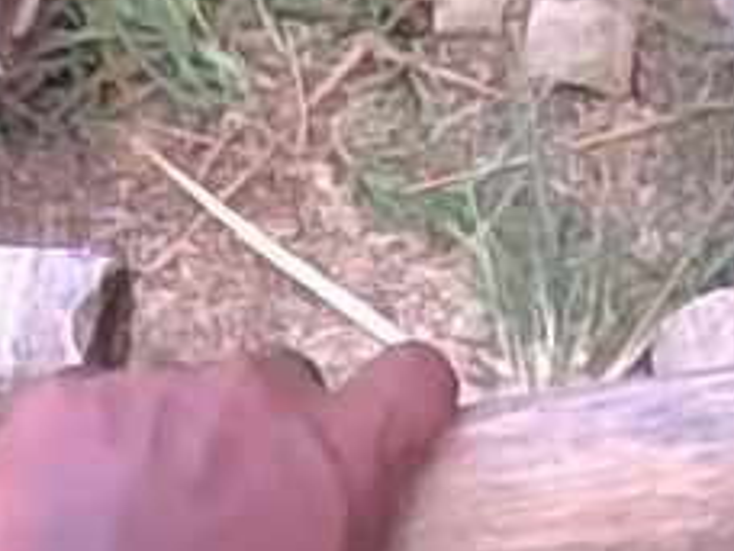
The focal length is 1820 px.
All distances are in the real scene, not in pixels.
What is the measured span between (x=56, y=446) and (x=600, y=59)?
45.2 centimetres

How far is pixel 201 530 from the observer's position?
370 millimetres

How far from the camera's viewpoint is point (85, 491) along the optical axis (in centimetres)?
37.6

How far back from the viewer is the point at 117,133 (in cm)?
80.3

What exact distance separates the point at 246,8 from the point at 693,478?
448mm

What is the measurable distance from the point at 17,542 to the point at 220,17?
1.585 ft

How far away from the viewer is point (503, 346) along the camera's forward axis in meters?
0.707

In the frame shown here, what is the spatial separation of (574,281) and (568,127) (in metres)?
0.103

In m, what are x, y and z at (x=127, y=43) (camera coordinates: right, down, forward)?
(-0.106, -0.103, 0.811)

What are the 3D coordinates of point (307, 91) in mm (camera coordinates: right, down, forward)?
(-26, -81, 804)

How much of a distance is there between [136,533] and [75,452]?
0.090 feet

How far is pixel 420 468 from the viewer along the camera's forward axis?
40.8 centimetres

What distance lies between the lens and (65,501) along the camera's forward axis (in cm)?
37.5

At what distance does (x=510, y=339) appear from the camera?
708 mm

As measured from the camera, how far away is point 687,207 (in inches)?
29.64

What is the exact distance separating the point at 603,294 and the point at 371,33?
0.606 feet

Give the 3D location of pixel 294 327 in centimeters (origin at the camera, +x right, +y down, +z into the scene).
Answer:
(-2.9, 2.1, 74.2)

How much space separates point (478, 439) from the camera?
0.427m
